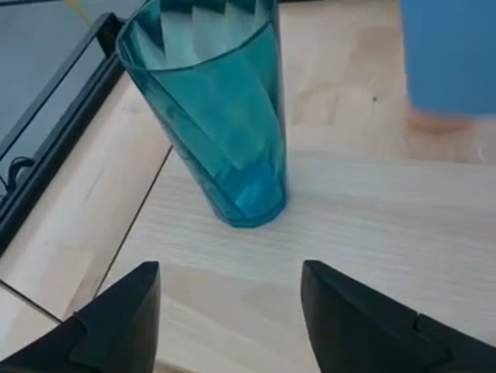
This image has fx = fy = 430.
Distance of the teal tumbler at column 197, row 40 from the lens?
26.7 centimeters
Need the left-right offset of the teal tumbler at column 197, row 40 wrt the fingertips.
Left by 0.8 centimeters
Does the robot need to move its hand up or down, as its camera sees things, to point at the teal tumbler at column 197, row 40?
Up
